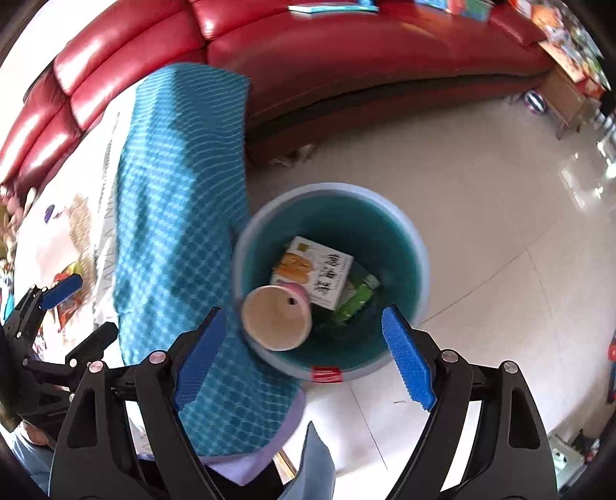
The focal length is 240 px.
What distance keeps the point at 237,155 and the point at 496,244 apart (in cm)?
82.4

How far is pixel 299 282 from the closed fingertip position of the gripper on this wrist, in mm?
202

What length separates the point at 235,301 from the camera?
0.236m

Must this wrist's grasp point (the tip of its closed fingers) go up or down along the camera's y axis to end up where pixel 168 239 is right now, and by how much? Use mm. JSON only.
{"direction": "up", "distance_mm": 45}

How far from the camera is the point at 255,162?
69.0 centimetres

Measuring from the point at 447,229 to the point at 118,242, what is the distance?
0.826 m

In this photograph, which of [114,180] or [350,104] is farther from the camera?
[350,104]

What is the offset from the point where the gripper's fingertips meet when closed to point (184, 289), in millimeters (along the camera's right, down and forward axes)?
(-114, 2, 70)

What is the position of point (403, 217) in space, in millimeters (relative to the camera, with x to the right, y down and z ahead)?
(115, -35, 258)

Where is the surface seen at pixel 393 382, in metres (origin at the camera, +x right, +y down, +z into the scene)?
(0.251, 0.382, 0.559)

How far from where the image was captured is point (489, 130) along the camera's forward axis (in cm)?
73.9

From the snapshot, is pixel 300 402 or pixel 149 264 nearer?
pixel 149 264

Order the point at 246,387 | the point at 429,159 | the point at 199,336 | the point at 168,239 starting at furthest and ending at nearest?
the point at 429,159 > the point at 168,239 > the point at 246,387 > the point at 199,336

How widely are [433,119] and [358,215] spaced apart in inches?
32.91

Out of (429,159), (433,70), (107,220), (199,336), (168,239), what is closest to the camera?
(199,336)

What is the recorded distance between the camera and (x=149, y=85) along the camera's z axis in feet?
1.068

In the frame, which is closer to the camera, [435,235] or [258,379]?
[258,379]

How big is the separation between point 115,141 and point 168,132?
7.21 inches

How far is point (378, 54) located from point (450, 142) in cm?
50.7

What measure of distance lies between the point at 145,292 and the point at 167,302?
0.037 metres

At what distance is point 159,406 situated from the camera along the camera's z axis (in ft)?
0.153

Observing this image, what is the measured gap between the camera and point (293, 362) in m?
0.239

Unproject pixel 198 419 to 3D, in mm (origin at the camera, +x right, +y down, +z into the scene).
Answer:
(-100, 162, 163)

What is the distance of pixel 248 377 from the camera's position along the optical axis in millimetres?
197

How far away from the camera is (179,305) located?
0.633 feet

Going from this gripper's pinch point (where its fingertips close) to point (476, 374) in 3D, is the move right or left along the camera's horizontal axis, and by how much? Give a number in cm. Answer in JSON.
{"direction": "right", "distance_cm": 6.4}

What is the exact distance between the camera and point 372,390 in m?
0.562
